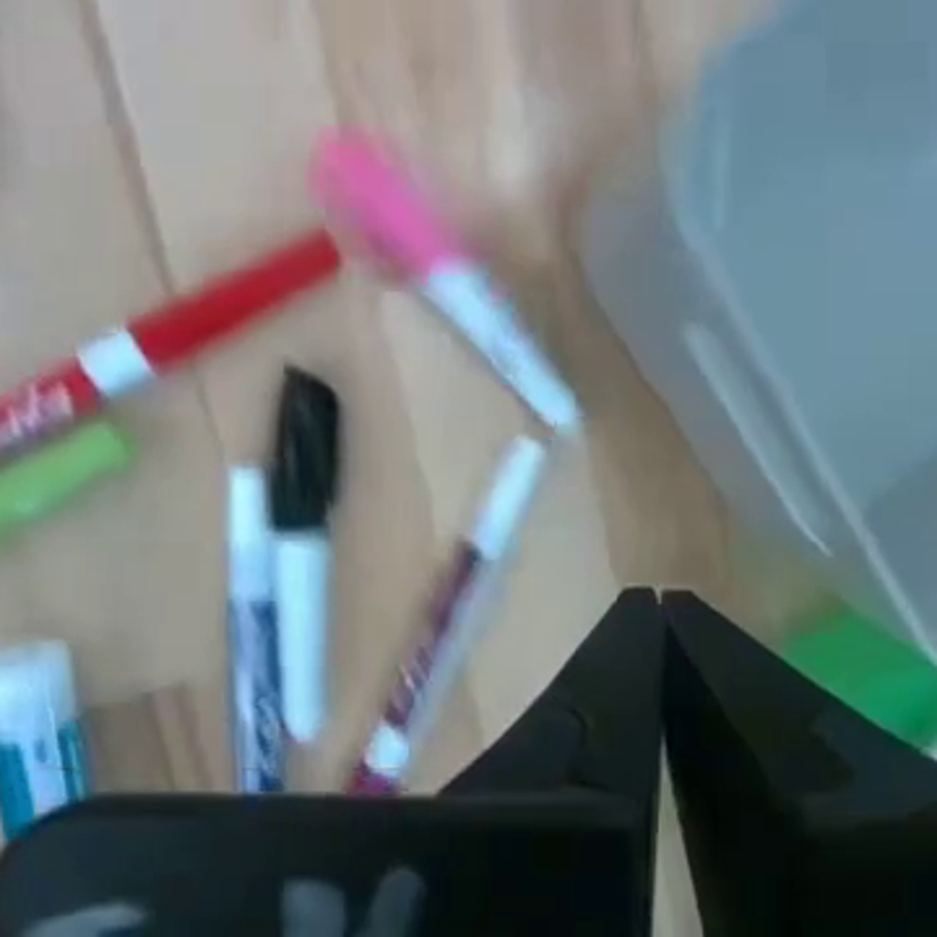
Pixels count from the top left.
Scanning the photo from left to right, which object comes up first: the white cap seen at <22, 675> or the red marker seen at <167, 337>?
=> The white cap
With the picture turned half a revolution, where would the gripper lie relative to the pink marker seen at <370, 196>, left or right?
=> Left
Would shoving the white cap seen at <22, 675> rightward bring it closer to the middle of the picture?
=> Yes
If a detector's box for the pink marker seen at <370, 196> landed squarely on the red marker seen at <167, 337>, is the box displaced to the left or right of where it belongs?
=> Left
